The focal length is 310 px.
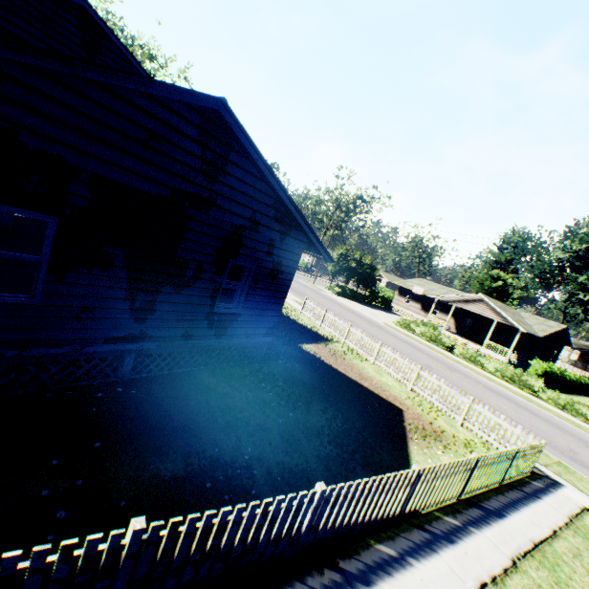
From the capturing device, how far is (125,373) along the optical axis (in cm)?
737

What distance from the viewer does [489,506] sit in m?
7.64

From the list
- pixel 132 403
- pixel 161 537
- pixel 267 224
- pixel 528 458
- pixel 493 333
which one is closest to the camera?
pixel 161 537

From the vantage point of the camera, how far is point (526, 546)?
6.70 metres

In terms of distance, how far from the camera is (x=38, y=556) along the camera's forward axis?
103 inches

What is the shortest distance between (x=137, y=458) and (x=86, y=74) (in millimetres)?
6210

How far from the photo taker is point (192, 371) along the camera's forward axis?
9000mm

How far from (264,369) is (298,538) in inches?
255

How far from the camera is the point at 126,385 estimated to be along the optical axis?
7.27m

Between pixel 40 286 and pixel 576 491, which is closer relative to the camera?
pixel 40 286

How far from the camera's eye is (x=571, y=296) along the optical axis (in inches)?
898

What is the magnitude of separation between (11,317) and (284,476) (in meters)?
5.84

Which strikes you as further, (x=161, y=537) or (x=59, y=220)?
(x=59, y=220)

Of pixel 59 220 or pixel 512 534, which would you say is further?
pixel 512 534

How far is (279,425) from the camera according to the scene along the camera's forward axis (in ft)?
26.0

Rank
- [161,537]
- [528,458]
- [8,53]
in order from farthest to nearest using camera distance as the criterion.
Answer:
[528,458], [8,53], [161,537]

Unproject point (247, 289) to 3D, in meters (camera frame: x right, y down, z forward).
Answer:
(-1.46, -0.16, 9.44)

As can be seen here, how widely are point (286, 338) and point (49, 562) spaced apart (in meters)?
12.7

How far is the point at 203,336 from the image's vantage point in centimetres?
881

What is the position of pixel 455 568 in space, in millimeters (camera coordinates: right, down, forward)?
(2882, 4903, 5463)

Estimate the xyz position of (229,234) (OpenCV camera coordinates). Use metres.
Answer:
(-1.73, -1.60, 8.18)

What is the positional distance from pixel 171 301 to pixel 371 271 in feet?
141

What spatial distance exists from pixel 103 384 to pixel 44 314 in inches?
86.3
